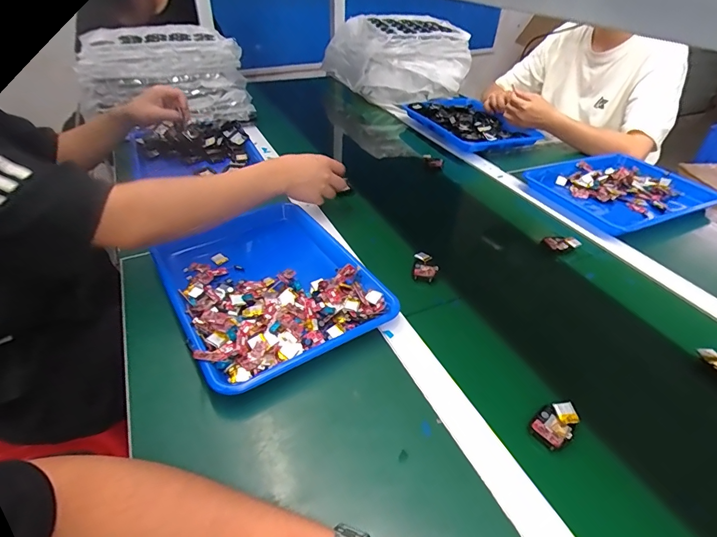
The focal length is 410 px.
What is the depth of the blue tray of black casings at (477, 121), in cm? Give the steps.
Opposite edges: (404, 107), (543, 137)
Real span ≈ 38.0 cm
Span in pixels = √((543 − 404)² + (137 − 107)²) = 142 px
Depth = focal length × real span / span in pixels = 410 × 38.0 / 142 = 109.7 cm
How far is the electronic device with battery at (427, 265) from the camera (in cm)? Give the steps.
Opposite edges: (425, 252), (425, 281)
Real span ≈ 4.5 cm
Span in pixels = 281 − 252 = 29 px
Depth = focal length × real span / span in pixels = 410 × 4.5 / 29 = 63.6 cm
